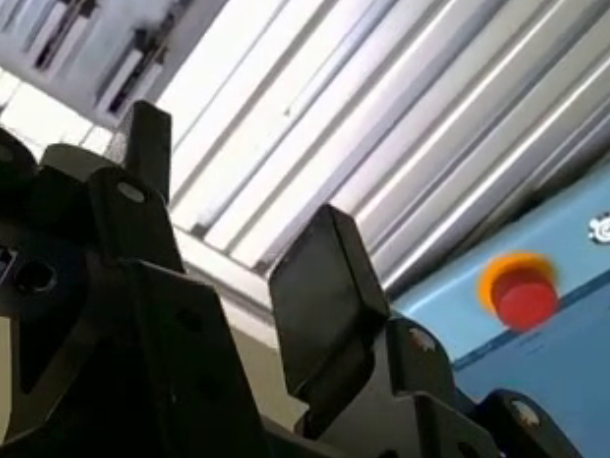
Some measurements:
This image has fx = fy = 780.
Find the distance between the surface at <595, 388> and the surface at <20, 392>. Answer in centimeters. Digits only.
39.9
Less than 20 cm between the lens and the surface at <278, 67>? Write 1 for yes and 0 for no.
0
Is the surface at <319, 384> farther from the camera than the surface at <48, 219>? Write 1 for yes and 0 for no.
1
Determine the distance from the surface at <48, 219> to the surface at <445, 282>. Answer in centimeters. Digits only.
31.3
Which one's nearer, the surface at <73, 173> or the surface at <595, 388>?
surface at <73, 173>
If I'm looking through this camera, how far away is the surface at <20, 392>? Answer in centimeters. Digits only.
10.5
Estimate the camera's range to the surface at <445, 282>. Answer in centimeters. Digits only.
39.4
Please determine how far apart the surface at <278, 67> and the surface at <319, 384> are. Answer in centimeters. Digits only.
25.1
